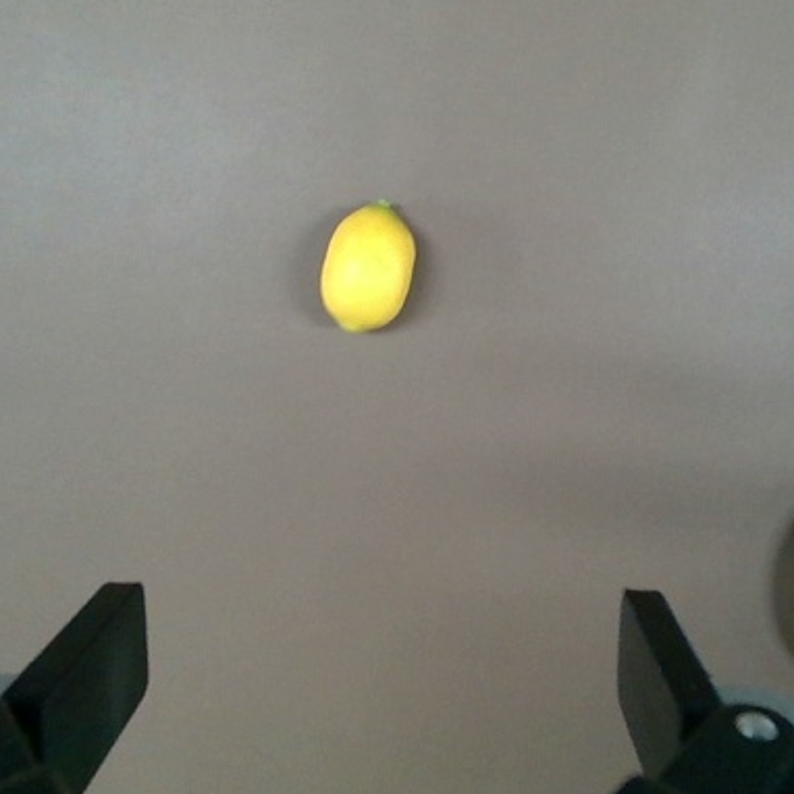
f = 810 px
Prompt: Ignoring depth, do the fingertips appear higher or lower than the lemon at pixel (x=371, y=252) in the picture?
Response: Lower.

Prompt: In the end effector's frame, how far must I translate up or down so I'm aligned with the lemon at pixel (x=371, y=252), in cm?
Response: 7.7 cm up.

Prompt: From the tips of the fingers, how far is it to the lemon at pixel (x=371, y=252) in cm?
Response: About 38.4 cm.

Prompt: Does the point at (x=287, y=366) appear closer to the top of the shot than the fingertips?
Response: Yes.

